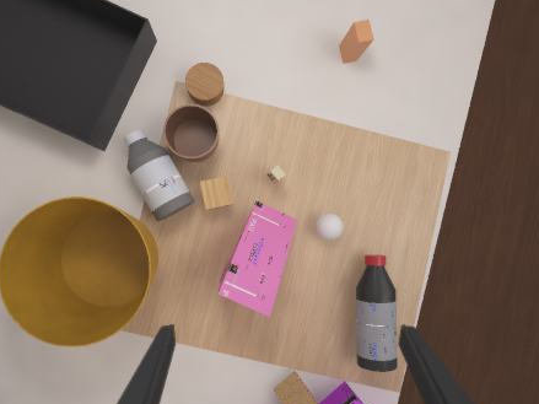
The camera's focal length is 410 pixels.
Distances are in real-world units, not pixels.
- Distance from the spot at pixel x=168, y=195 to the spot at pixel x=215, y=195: 2.6 in
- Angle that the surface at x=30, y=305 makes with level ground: 84°
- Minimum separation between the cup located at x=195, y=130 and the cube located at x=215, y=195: 1.2 in
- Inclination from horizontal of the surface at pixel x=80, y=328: 84°
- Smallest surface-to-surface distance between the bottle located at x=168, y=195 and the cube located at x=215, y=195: 0.5 in
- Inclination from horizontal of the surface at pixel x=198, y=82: 0°
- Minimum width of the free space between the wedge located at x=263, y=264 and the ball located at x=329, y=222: 1.2 in
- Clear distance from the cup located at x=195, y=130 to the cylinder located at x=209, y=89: 0.6 in
